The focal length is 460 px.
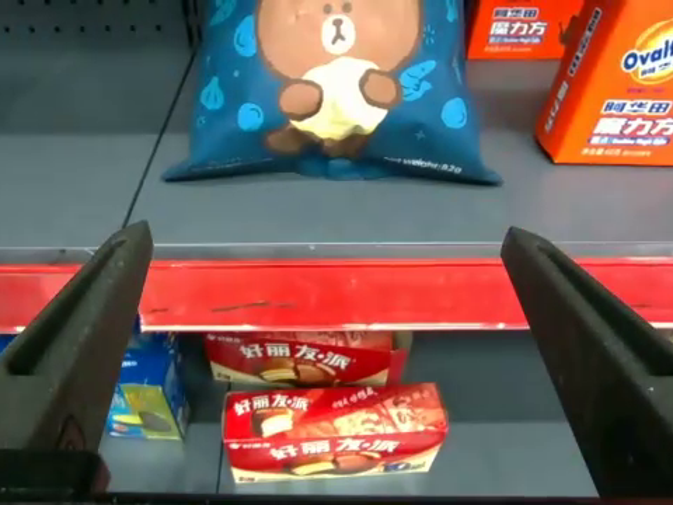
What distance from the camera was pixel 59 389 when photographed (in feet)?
0.229

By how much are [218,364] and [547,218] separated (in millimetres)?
464

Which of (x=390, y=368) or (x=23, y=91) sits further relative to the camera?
(x=390, y=368)

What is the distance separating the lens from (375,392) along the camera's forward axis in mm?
523

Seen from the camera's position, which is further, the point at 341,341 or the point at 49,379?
the point at 341,341

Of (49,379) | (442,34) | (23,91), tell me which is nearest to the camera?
(49,379)

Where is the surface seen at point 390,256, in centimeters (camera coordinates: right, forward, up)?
(2.8, 25.0, -0.2)

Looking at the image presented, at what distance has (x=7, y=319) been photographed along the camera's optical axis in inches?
9.57

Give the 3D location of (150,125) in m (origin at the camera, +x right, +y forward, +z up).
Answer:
(-0.139, 0.330, 0.095)

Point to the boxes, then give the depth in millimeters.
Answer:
[637,77], 270 millimeters

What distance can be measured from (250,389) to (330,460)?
0.161 m

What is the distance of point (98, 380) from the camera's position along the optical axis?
8.4cm

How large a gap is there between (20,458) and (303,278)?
0.626ft

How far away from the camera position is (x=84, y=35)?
432mm

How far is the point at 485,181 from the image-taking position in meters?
0.285

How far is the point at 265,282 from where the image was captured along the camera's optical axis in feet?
0.806

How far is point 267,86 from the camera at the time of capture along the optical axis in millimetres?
236

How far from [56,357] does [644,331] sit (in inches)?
4.16
